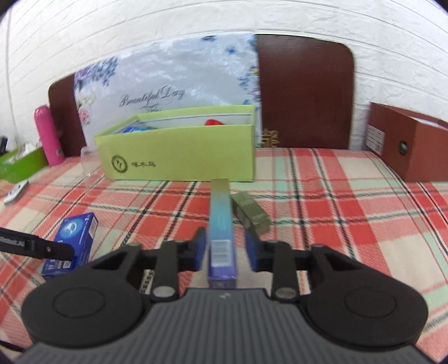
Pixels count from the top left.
Select the object that is smaller in real life, the green box seen at [213, 152] or the small olive box seen at [249, 212].
[1] the green box
[2] the small olive box

2

In the picture, is the green box seen at [213, 152] further left or further right than the brown board seen at [307, 76]?
[1] left
[2] right

1

which direction in depth does the brown board seen at [307, 76] travel to get to the small olive box seen at [249, 212]: farther from the camera or closer to it?
[1] farther
[2] closer

2

The pink flask doesn't move. Which way, right or left, does the brown board seen at [307, 76] need to travel in the image to reach it?
[1] right
[2] left

2

What horizontal direction, left or right, takes the pink flask to the small olive box seen at [249, 212] in this picture?
[1] right
[2] left

1

Where is the green box seen at [213, 152] vertically in the frame compared to the brown board seen at [307, 76], up or down?
[1] up
[2] down

2

In image coordinates, must the pink flask move up or down to reach the brown board seen at [307, 76]?
[1] up
[2] down

1

quick depth q: does the small olive box seen at [249, 212] need to go farther from the cam or closer to the cam to get to the pink flask?
[1] farther
[2] closer

1

